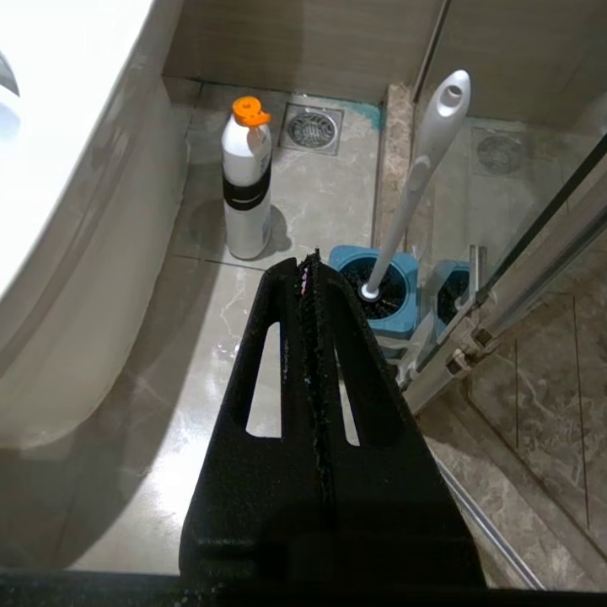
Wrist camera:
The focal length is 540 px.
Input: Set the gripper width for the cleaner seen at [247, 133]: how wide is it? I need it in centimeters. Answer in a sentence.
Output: To fit around the cleaner seen at [247, 133], the fingers should spread 5.7 cm.
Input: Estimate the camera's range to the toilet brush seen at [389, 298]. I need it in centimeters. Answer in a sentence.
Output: In camera coordinates, the toilet brush seen at [389, 298] has a depth of 58.4 cm.
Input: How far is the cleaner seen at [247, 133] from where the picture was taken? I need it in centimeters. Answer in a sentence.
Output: The z-distance from the camera to the cleaner seen at [247, 133] is 58.3 cm.
